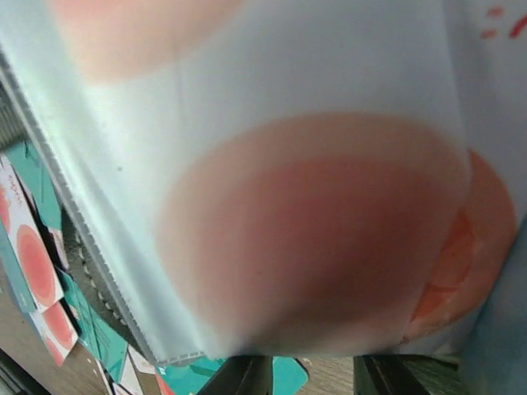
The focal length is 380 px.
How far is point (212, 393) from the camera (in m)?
0.06
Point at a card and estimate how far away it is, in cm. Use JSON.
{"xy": [20, 225], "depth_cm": 23.5}
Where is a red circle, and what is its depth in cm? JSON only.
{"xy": [35, 261], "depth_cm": 23.5}
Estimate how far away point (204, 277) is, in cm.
6.9
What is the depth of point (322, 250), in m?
0.07
